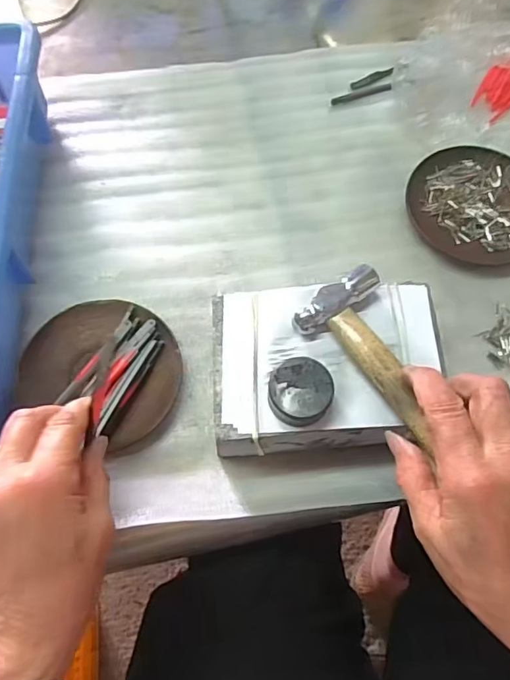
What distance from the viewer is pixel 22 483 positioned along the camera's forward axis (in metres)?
0.24

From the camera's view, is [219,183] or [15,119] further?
[219,183]

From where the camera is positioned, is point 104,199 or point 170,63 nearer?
point 104,199

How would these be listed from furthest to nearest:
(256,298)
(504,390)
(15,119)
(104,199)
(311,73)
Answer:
1. (311,73)
2. (104,199)
3. (15,119)
4. (256,298)
5. (504,390)

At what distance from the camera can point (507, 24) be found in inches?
16.92

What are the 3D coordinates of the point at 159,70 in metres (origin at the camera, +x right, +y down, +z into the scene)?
(-0.095, -0.268, 0.522)

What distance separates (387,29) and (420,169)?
0.613 ft

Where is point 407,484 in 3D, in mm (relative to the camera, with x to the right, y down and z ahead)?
(84, 80, 291)

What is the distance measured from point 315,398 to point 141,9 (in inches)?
19.47

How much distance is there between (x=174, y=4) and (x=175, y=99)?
14.4 cm

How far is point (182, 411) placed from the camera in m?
0.38

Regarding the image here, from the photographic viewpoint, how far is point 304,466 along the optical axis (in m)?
0.36

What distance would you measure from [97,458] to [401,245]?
0.29 meters

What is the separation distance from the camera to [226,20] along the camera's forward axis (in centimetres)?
55.5

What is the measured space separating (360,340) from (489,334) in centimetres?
14.7

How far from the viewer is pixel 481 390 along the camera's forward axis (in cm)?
27.9

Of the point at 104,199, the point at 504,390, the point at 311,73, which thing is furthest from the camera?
the point at 311,73

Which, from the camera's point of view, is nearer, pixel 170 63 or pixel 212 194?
pixel 212 194

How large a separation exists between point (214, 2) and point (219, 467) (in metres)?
0.49

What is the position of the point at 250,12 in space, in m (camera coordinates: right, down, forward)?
(-0.006, -0.347, 0.560)

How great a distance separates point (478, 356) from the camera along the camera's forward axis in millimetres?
404

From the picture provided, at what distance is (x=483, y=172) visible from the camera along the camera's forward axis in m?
0.46

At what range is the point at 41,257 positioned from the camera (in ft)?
1.39
